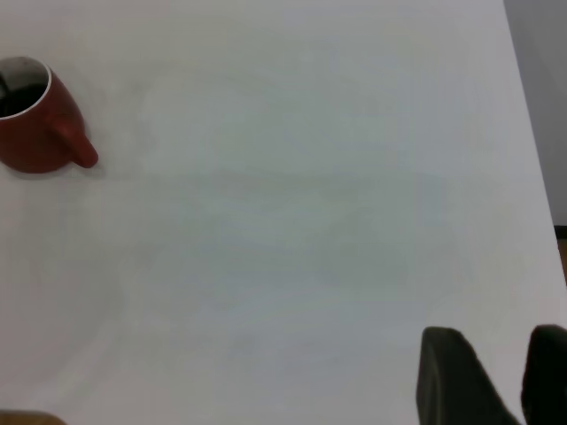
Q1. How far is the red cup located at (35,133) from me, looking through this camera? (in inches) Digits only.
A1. 20.1

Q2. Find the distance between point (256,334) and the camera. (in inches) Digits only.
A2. 19.1

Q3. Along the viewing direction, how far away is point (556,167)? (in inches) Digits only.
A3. 38.5

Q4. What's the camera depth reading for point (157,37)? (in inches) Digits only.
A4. 26.1

